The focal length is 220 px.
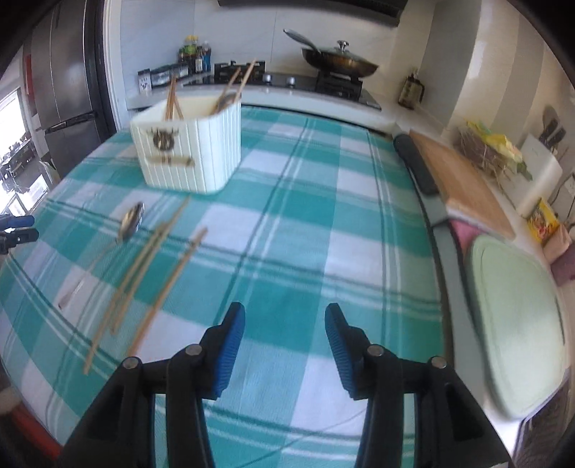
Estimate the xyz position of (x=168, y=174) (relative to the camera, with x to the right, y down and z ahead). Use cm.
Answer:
(-18.3, -11.7, 30.1)

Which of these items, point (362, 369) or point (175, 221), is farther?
point (175, 221)

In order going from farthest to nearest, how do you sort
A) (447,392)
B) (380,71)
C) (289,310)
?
(380,71) > (289,310) > (447,392)

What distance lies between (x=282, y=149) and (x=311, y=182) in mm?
124

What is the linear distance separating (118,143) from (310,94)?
61.0cm

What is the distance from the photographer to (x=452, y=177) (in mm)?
316

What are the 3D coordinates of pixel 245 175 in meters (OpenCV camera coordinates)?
(-0.066, -0.126, 0.363)

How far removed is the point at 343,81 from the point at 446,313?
84.7cm

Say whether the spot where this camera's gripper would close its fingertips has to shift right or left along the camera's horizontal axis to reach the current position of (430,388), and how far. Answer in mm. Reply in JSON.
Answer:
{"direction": "right", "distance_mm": 48}

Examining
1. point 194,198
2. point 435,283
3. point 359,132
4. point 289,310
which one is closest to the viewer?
point 289,310

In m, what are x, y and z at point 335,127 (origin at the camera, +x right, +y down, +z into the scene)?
(0.146, -0.345, 0.548)

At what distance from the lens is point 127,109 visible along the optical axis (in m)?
0.615

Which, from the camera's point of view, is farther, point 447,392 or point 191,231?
point 191,231

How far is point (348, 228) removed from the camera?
0.309 metres

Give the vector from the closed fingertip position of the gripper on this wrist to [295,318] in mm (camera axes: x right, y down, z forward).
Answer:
(11, 35, 93)

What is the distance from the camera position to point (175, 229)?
0.278 meters

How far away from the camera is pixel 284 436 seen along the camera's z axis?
147mm

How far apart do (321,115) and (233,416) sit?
28.79 inches

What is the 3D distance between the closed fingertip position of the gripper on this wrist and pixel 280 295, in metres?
0.109

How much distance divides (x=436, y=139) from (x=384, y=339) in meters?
0.681

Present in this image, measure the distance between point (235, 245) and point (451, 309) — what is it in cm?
29.8

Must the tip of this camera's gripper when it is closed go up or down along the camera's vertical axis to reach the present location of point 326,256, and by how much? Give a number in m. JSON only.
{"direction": "up", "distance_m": 0.027}

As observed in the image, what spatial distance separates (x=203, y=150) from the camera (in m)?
0.263

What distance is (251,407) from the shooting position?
162mm

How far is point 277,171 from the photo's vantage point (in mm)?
379

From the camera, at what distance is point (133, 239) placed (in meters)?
0.259

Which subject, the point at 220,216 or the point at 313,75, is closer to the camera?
the point at 220,216
